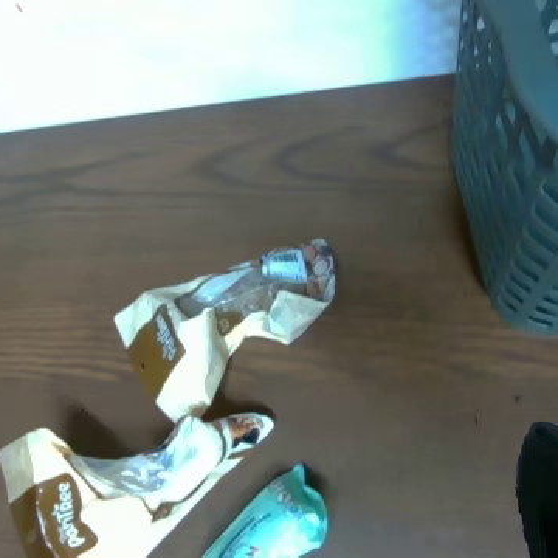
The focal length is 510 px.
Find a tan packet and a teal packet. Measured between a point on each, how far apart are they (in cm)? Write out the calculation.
Tan packet: pixel (188, 323), depth: about 43.7 cm
Teal packet: pixel (278, 529), depth: about 35.7 cm
Gap in the image plane: about 15.6 cm
Depth gap = 43.7 - 35.7 = 8.0 cm
Total distance = sqrt(gap in the image plane^2 + depth gap^2) = sqrt(15.6^2 + 8.0^2) = 17.5 cm
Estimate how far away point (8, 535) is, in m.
0.449
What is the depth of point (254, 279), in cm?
46.3
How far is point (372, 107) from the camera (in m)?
0.571
